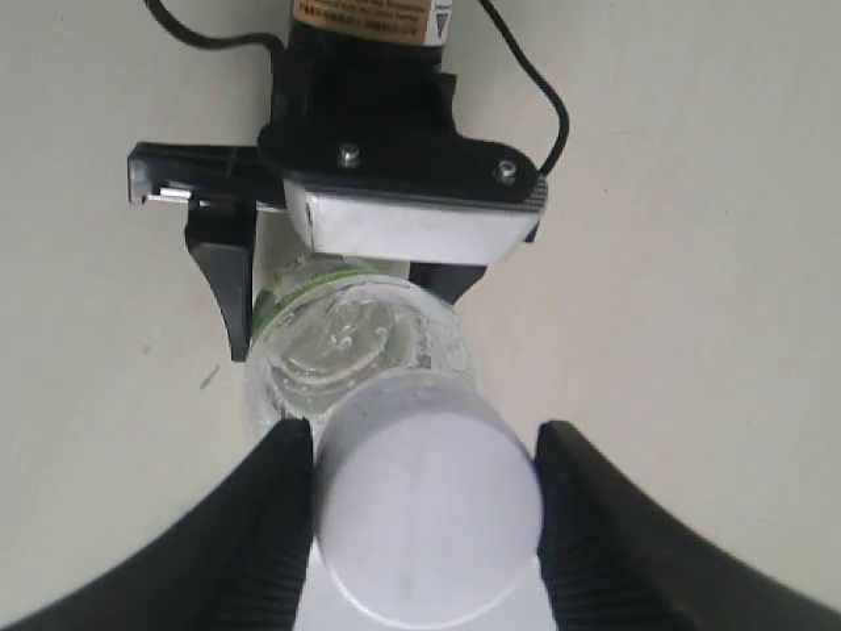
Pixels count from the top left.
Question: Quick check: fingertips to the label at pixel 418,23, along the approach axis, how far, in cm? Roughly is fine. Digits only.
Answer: 14

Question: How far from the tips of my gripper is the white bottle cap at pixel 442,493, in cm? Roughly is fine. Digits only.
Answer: 3

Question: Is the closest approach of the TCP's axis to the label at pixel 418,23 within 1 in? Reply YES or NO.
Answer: NO.

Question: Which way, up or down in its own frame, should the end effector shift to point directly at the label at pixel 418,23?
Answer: up

